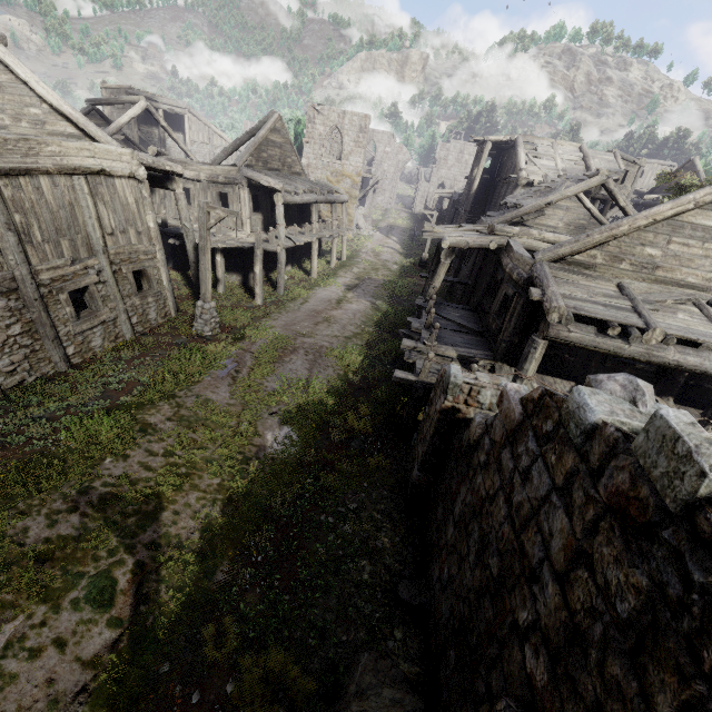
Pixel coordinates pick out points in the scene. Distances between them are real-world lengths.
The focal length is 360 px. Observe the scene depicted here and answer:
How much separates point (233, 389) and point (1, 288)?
19.2 feet

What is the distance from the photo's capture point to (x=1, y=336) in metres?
8.66

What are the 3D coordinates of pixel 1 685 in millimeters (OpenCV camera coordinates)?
(-4358, 4057, 4379)

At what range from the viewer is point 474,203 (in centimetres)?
3356

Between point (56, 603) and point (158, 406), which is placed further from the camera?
point (158, 406)

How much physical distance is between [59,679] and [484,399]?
709 centimetres

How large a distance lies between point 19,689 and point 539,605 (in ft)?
20.2

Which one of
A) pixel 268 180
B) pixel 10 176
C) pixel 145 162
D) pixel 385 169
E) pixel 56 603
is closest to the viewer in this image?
pixel 56 603

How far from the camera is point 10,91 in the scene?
11.5 metres

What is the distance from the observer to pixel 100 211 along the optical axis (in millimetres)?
10734

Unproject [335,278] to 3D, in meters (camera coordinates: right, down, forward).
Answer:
(-1.39, -5.24, 24.12)

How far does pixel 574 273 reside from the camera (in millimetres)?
9852

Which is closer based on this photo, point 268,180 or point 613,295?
point 613,295

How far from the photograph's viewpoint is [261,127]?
1962 centimetres

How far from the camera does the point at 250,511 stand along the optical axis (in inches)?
278

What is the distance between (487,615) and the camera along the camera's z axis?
12.5 feet

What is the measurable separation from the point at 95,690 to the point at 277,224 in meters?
17.8

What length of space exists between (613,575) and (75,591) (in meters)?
7.01

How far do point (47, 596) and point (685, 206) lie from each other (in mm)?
15194

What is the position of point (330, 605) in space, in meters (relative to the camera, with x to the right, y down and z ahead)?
(-0.42, 4.17, 5.95)

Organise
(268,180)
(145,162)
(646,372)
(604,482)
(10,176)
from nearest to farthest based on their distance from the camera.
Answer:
(604,482) < (10,176) < (646,372) < (145,162) < (268,180)

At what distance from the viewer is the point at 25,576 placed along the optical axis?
536cm

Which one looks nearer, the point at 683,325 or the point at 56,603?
the point at 56,603
